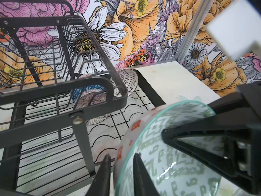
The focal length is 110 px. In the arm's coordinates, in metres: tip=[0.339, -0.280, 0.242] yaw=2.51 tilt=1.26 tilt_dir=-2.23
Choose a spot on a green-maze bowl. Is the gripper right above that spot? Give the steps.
Green-maze bowl: pixel (183, 177)
Where the gripper would land: (121, 162)
Error right in the picture: about 0.076 m
Error up in the picture: about 0.000 m
Picture right, in the arm's axes = (cos(yaw), sin(yaw)) = (cos(2.51), sin(2.51)) = (-0.807, 0.590)
Picture up, in the arm's axes = (-sin(yaw), cos(yaw)) = (-0.590, -0.807)
Move = error right * picture right + error up * picture up = 0.076 * (-0.807, 0.590) + 0.000 * (-0.590, -0.807) = (-0.061, 0.045) m
Goal = tip + move = (0.339, -0.280) + (-0.061, 0.045) = (0.278, -0.235) m
Distance to move = sqrt((-0.061)^2 + 0.045^2) = 0.076 m
Lined up (within 0.02 m)? 0.076 >= 0.02, so no
